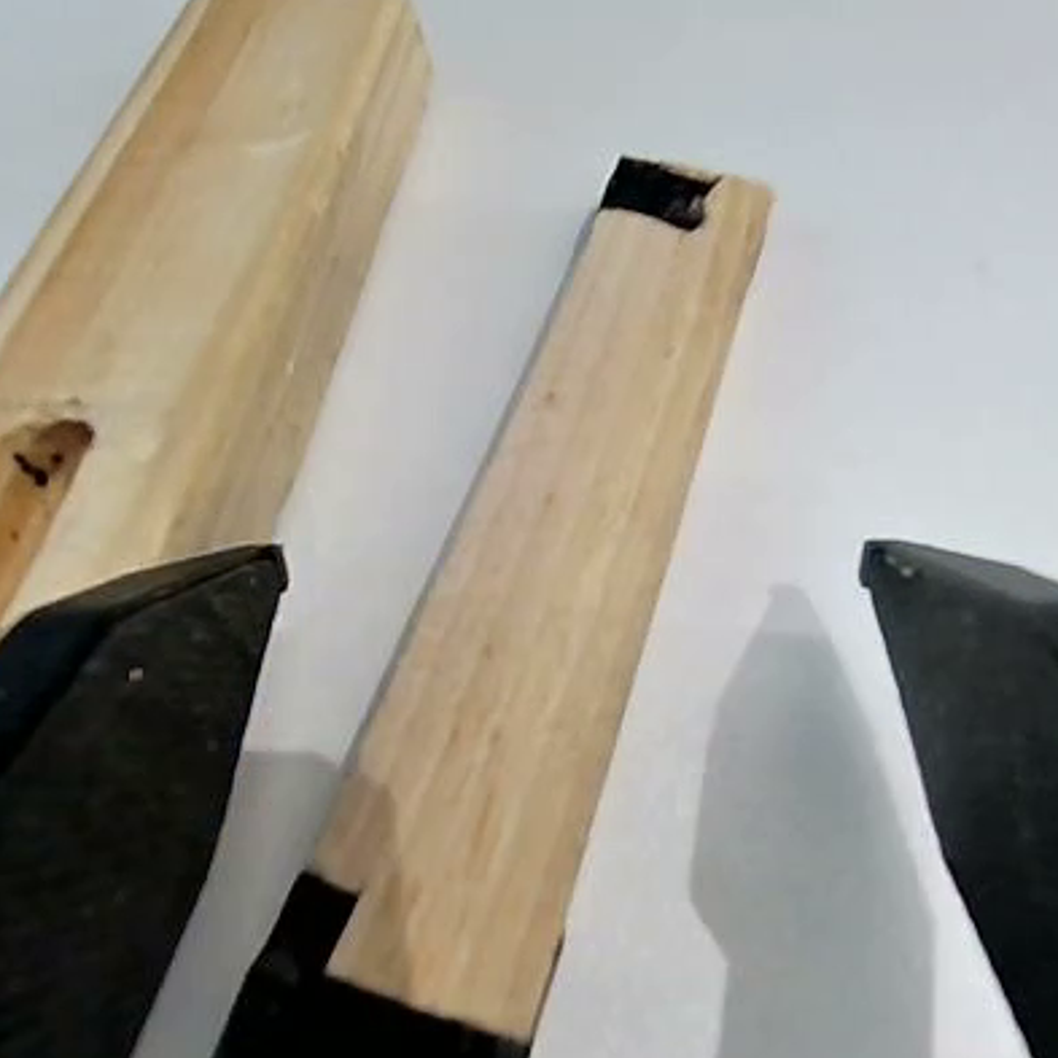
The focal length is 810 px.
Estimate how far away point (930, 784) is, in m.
0.084
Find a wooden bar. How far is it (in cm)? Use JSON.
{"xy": [475, 779], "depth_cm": 9.0}
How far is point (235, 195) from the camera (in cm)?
12.6
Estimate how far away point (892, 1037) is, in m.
0.094
